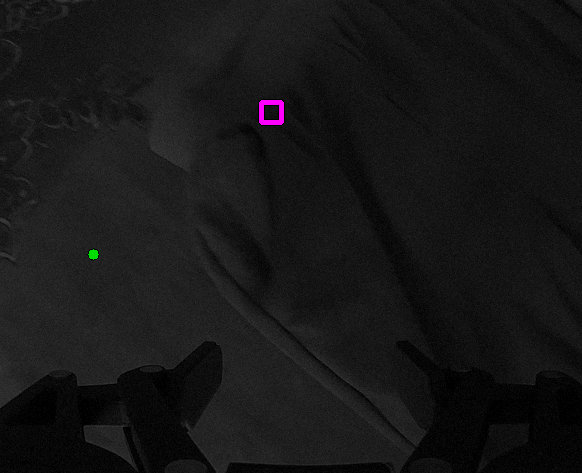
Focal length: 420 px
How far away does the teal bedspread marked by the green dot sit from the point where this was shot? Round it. approx. 23 cm
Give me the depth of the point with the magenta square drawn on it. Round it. approx. 25 cm
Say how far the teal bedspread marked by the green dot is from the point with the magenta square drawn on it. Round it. approx. 14 cm
